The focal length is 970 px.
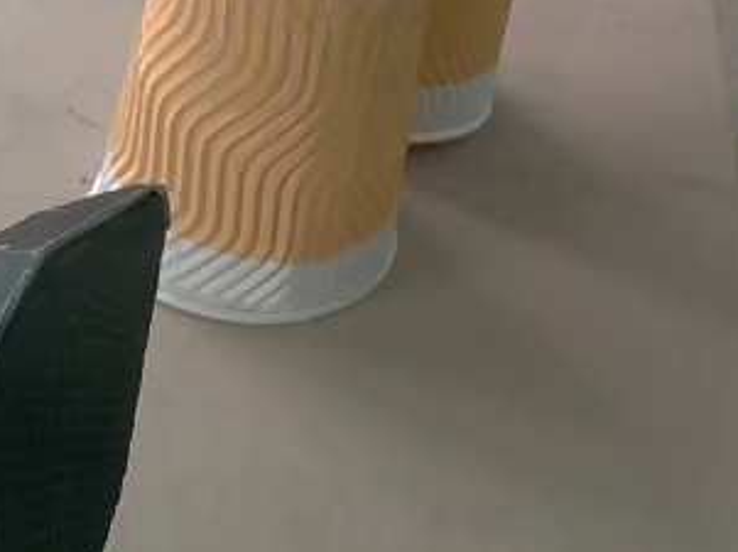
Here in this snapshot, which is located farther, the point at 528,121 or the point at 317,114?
the point at 528,121

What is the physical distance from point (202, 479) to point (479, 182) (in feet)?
0.390

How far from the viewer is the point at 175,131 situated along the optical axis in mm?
189

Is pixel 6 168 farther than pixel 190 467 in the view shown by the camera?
Yes

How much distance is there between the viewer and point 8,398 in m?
0.068

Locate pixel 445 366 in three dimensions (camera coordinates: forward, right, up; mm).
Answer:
(212, 17, -19)

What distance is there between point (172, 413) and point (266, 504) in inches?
1.01

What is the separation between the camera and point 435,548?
0.181 meters

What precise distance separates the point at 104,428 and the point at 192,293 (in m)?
0.122

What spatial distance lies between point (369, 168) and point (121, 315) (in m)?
0.113

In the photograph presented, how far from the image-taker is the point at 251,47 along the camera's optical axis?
174 mm

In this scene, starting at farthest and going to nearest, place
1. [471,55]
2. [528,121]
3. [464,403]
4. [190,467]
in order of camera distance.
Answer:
1. [528,121]
2. [471,55]
3. [464,403]
4. [190,467]

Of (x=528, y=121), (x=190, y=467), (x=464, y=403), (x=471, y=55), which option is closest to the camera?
(x=190, y=467)

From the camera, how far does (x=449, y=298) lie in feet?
0.745

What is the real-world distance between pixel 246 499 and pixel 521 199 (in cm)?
11.9

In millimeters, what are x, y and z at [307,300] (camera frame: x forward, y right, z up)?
(211, -13, -5)

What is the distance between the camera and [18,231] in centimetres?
8.1

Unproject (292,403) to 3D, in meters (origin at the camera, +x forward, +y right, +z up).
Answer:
(0.196, -0.015, -0.025)

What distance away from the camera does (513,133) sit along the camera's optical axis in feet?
0.925

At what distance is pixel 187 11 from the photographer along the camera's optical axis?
176 mm

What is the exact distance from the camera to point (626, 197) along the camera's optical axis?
27.2 centimetres

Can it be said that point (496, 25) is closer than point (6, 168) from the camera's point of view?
No

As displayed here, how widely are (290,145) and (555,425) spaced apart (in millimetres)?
82
